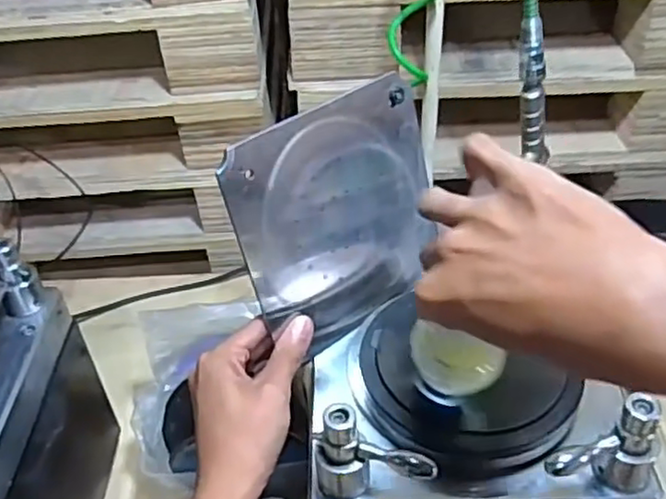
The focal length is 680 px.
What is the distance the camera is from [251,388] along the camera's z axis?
0.449 m

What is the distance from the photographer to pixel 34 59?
1062 mm

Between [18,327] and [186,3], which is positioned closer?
[18,327]

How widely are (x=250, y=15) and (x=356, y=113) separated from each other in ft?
1.377

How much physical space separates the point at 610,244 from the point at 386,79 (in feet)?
0.878

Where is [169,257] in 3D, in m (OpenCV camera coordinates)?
(-0.287, 0.014, 1.192)

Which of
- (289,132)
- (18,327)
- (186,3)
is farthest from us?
(186,3)

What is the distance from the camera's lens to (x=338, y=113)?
481mm

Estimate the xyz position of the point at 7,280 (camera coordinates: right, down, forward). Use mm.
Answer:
(-261, 25, 547)

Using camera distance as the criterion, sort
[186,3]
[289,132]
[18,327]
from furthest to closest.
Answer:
[186,3] > [18,327] > [289,132]

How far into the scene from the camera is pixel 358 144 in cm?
49.7

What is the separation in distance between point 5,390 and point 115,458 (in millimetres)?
238

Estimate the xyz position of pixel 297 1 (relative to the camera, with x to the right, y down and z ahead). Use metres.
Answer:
(-0.042, -0.296, 0.824)

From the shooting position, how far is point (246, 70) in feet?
2.948

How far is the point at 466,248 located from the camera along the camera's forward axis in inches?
12.12

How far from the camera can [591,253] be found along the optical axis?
0.273 m

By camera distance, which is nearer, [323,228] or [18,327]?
[323,228]

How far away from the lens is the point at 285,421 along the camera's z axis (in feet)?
1.475

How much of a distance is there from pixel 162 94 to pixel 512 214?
0.719 meters

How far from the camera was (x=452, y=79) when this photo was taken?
87.4 centimetres

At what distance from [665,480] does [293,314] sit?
1.486ft

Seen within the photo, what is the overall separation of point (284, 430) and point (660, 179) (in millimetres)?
758
